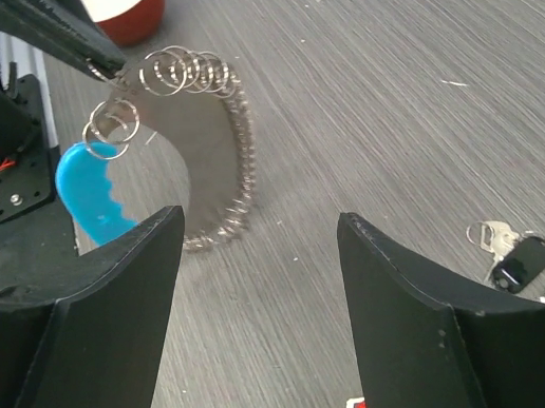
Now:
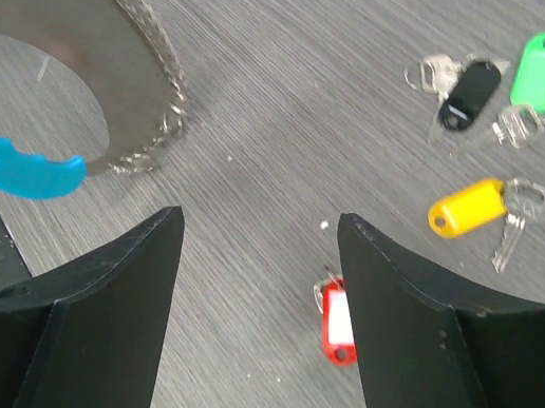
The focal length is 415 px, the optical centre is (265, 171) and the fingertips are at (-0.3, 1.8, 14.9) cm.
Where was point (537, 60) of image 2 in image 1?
out of view
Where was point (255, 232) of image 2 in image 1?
[303, 332]
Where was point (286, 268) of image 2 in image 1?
[325, 374]
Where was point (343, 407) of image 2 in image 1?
out of view
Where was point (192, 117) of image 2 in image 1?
[270, 212]
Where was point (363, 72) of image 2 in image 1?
[430, 217]
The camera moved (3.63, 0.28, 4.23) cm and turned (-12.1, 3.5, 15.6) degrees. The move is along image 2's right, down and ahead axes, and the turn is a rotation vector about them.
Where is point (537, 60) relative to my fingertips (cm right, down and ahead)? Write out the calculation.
Match in image 1: out of view, so can't triangulate
Depth by eye ≈ 23.8 cm
Right of the camera ≈ 15.8 cm
Down from the camera ≈ -6.5 cm
Offset = (right, down, depth) - fingertips = (15.8, -6.5, 23.8) - (-0.3, 1.8, 14.9) = (16.1, -8.3, 8.9) cm
Is that point where the fingertips would close? no
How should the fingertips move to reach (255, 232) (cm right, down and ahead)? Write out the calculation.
Match in image 1: (303, 332)
Lens distortion: small
Without the rotation = (303, 332) rotated by (12.1, -3.5, -15.6) degrees = (304, 226)
Shift in x = 304 - 255 = 49 px
Pixels from centre = 304 - 265 = 39 px
Depth = (focal length * move right - pixels from centre * move ahead) / shift = (415 * 3.63 - 39 * 4.23) / 49 = (1506.45 - 164.97) / 49 = 1341.48 / 49 = 27.4 cm
Right of the camera = (x - centre x) * depth / focal length = (255 - 265) * 27.4 / 415 = -0.7 cm
Down from the camera = (y - centre y) * depth / focal length = (232 - 171) * 27.4 / 415 = 4.0 cm
Offset = (right, down, depth) - fingertips = (-0.7, 4.0, 27.4) - (-0.3, 1.8, 14.9) = (-0.4, 2.2, 12.5) cm
Is that point where the fingertips would close? no
